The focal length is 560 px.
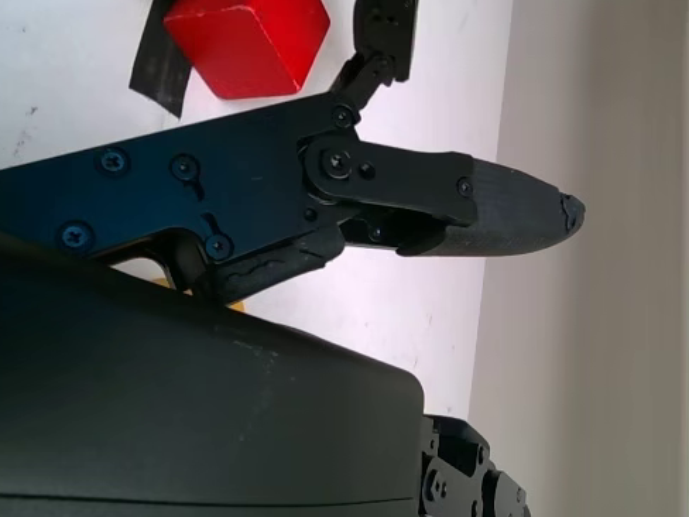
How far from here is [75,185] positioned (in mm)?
73

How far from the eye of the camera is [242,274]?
0.085 meters

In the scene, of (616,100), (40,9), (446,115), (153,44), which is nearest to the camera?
(40,9)

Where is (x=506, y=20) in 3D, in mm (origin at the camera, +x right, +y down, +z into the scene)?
(227, -335, 755)

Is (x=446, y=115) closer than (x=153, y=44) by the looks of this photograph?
No

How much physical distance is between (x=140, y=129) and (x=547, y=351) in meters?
0.580

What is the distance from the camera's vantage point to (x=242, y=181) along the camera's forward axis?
0.084 meters

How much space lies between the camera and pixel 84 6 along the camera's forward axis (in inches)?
7.68

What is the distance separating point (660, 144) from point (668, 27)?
0.163m

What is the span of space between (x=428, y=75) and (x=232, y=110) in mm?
287

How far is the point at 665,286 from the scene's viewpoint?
0.626 metres

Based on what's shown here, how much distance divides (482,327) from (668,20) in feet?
1.540

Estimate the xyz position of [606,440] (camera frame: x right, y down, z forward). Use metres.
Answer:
(0.299, 0.207, 0.622)

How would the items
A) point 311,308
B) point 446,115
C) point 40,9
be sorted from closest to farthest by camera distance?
point 40,9
point 311,308
point 446,115

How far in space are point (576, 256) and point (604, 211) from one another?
0.067m

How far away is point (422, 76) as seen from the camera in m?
0.495

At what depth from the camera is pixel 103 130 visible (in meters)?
0.208

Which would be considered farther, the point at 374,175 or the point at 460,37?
the point at 460,37

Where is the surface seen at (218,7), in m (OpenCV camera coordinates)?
(-0.048, -0.095, 0.210)

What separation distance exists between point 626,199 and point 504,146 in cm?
17.4

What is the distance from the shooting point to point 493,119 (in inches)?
28.83

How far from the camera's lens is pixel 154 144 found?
7.8cm
